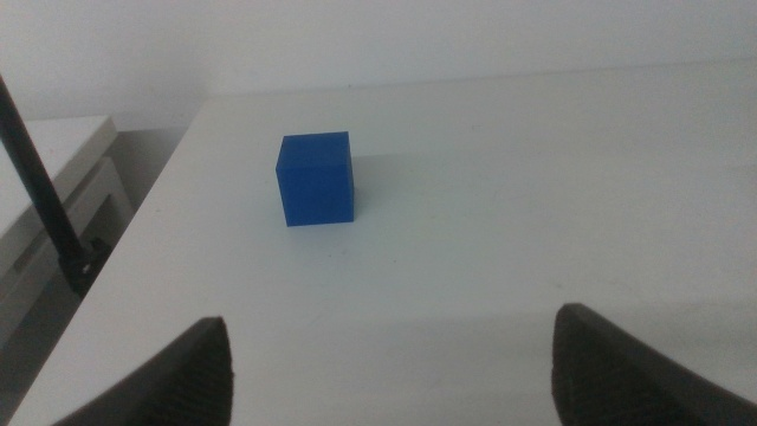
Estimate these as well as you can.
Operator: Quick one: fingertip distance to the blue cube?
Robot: About 263 mm
